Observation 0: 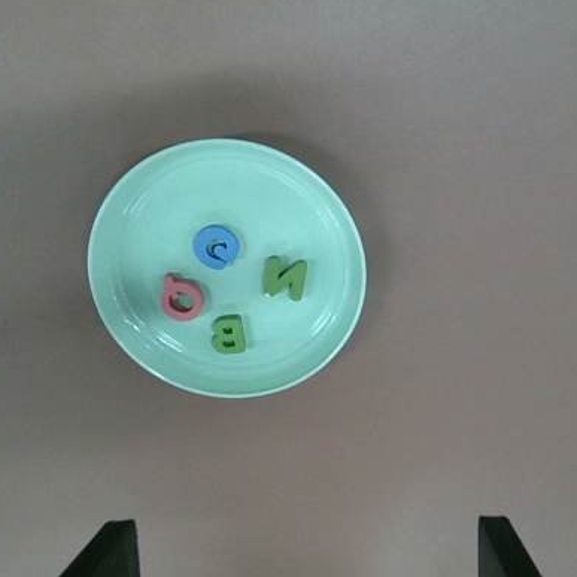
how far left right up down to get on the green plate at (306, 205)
left 0.6 inches / up 4.4 inches
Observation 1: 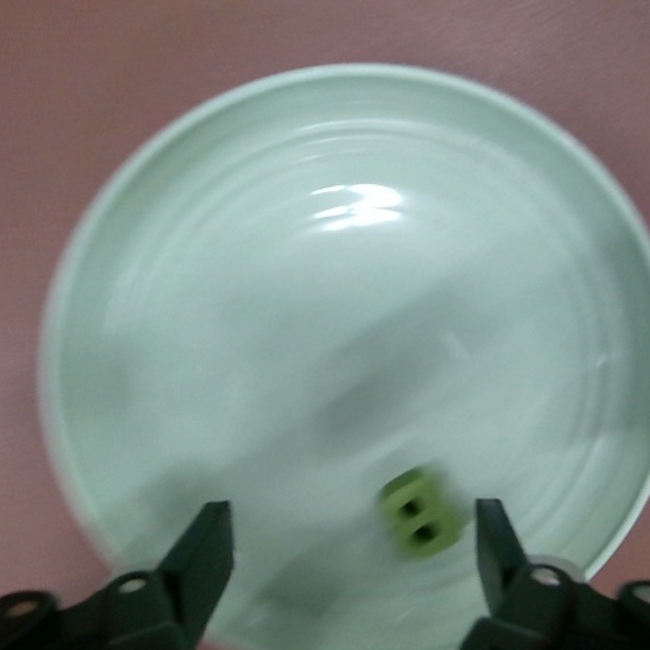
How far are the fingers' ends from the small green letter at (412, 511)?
1.4 inches
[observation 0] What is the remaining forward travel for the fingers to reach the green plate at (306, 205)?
10.5 inches
